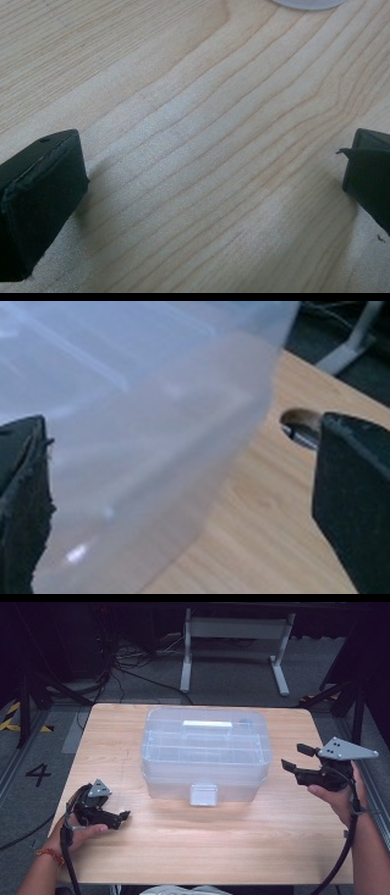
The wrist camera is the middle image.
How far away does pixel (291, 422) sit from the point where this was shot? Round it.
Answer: 17 inches.
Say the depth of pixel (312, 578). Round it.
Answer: 13 inches.
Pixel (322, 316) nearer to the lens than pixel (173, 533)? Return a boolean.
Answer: False
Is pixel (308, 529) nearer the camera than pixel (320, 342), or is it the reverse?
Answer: Pixel (308, 529).
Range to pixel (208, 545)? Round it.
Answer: 13 inches.
